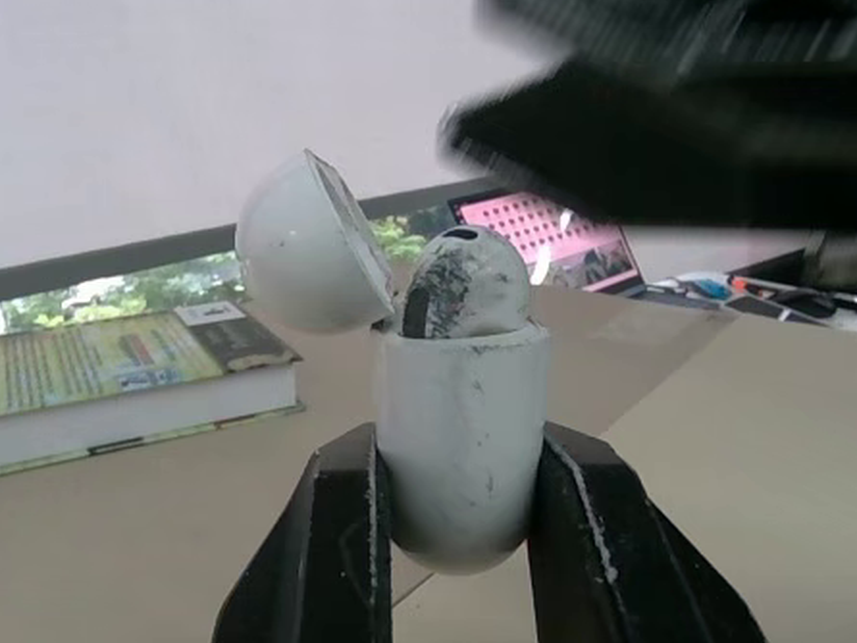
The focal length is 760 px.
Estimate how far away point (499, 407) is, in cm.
7.8
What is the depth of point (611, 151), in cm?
8.8
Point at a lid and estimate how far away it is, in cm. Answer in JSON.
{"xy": [312, 243], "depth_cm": 8.0}
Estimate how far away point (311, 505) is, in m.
0.073
